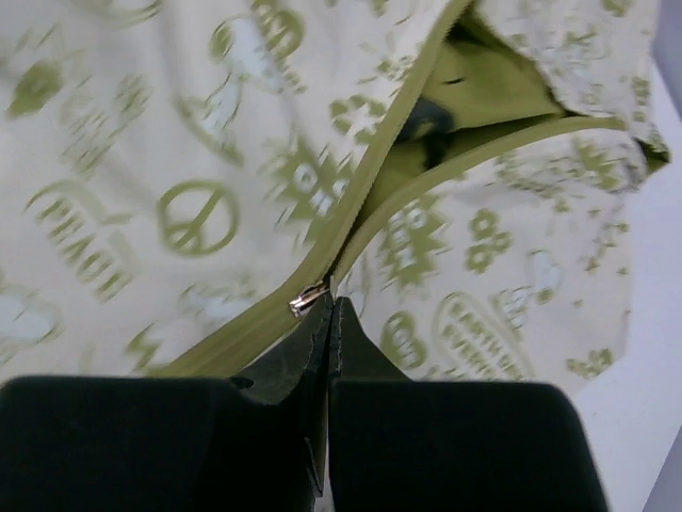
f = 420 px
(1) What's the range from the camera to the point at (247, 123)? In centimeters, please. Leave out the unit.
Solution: 19.9
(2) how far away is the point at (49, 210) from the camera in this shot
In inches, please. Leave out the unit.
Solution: 6.7
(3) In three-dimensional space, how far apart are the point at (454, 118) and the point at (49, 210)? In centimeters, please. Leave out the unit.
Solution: 20.5
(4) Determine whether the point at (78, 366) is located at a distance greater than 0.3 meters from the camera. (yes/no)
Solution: no
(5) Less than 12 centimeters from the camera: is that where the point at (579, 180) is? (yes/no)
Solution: no
